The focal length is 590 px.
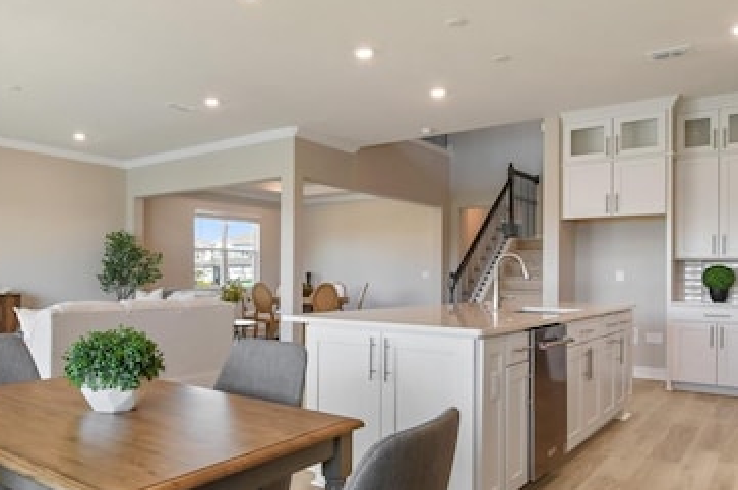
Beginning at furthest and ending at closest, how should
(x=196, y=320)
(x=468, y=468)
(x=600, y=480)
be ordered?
1. (x=196, y=320)
2. (x=600, y=480)
3. (x=468, y=468)

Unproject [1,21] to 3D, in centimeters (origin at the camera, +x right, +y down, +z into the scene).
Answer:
(-250, -153, 367)

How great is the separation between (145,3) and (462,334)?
9.11 ft

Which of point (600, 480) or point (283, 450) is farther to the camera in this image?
point (600, 480)

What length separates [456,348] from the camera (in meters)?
2.78

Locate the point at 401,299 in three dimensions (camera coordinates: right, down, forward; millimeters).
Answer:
(522, 1029, 11245)

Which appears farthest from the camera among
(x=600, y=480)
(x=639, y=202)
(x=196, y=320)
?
(x=639, y=202)

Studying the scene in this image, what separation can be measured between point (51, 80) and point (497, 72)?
12.8 ft

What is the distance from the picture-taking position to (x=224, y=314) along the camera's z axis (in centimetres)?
588

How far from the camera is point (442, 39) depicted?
4.53 metres

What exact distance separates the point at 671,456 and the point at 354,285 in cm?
807

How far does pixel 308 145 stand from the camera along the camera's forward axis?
24.1ft

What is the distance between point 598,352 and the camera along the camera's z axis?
430cm

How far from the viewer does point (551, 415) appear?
342 cm

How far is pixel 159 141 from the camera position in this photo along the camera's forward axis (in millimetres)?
7458

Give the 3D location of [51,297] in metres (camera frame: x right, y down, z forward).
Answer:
(-4.47, 0.75, 7.67)

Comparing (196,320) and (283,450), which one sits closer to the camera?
(283,450)

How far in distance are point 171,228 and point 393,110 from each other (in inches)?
203

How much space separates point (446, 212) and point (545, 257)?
3804 mm

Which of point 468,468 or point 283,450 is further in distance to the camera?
point 468,468

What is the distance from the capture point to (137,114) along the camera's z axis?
617 centimetres

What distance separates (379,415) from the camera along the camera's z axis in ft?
9.83

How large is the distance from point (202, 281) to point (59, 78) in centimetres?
640
